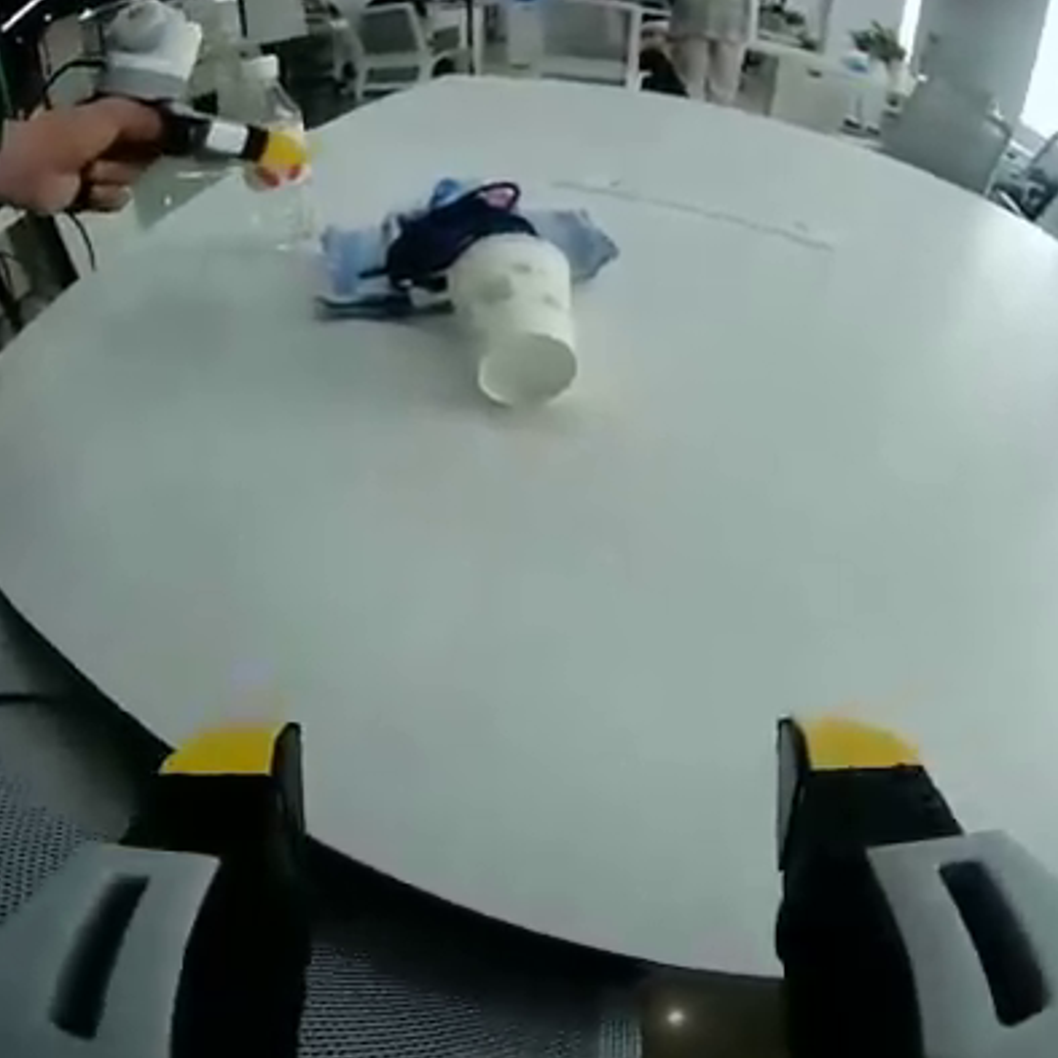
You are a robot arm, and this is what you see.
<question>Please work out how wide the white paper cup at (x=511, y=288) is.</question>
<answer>Approximately 5.2 cm</answer>
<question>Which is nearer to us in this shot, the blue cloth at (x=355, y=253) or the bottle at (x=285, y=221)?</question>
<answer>The blue cloth</answer>
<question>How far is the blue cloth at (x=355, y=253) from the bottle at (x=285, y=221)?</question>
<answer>Approximately 13.5 cm</answer>
